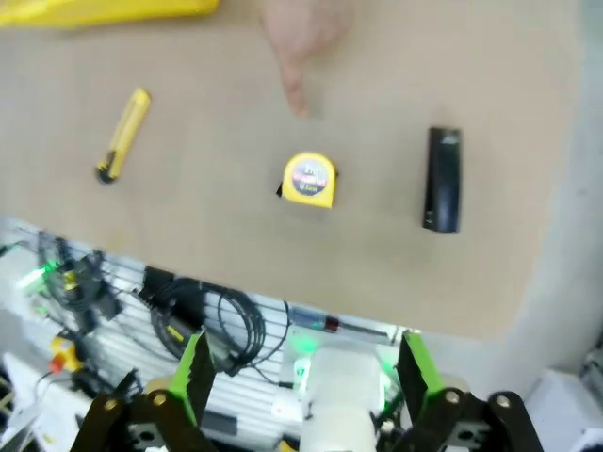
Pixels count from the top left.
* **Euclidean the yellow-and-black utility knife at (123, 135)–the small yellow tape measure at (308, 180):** 26.3 cm
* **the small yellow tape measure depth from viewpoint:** 38.0 cm
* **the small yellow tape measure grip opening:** 5.9 cm
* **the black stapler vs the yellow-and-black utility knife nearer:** the black stapler
